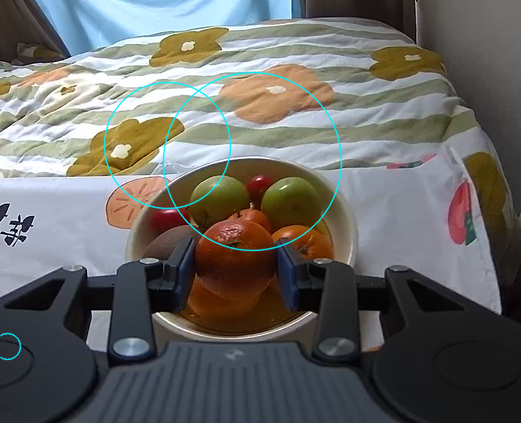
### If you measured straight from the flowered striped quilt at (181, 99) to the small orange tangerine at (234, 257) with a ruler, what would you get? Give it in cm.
83.9 cm

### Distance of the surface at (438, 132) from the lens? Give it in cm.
66.9 cm

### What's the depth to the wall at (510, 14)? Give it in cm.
61.3 cm

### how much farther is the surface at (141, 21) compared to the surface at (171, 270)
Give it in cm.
131.6 cm

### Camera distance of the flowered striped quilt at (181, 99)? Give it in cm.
88.2 cm

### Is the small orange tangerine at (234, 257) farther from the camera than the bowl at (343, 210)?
no

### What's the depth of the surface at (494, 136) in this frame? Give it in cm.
85.1 cm

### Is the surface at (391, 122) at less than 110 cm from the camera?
yes

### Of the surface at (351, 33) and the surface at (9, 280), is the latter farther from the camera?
no

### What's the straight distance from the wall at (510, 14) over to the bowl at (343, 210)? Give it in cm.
80.5 cm

